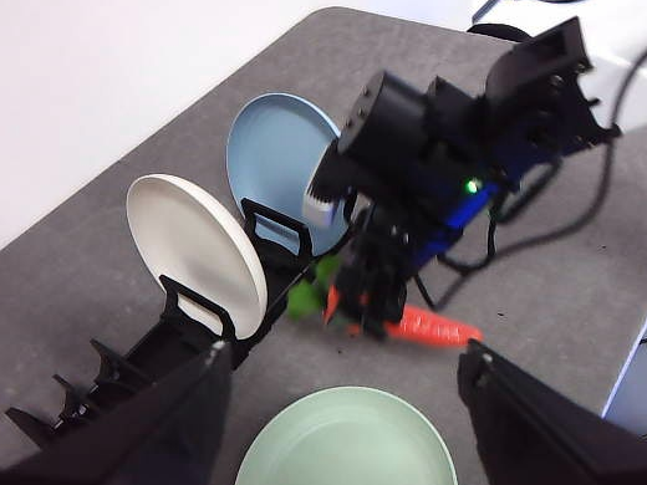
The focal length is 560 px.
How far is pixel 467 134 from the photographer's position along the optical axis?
37.2 centimetres

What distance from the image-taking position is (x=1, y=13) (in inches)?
28.26

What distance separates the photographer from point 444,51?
98.4 centimetres

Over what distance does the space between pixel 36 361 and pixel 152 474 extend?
704 mm

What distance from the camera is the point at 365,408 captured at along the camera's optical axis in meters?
0.561

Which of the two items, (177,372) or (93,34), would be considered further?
(93,34)

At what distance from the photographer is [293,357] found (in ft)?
2.069

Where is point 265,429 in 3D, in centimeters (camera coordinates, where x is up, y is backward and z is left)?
(-18.4, -55.8, 5.7)

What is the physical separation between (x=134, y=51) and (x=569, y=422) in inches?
36.23

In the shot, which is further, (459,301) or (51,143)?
(51,143)

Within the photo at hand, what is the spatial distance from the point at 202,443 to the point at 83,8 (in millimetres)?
844

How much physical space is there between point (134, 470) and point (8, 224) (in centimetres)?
87.8

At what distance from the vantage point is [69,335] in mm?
717

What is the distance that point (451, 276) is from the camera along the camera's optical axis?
66.4 cm

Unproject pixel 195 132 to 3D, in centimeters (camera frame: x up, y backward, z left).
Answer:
(18.2, -94.7, 21.0)

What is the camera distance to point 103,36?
83.4 cm

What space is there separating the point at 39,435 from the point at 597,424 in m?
0.580

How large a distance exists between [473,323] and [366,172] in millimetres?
289

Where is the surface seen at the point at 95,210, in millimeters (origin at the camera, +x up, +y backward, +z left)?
(48, -872, 344)

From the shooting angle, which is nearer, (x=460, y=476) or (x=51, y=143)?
(x=460, y=476)

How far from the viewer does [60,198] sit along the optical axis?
890 millimetres

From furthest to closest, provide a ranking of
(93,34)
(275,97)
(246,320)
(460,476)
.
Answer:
(93,34)
(275,97)
(246,320)
(460,476)

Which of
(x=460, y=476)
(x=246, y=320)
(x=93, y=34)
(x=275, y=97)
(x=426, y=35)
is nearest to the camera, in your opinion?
(x=460, y=476)
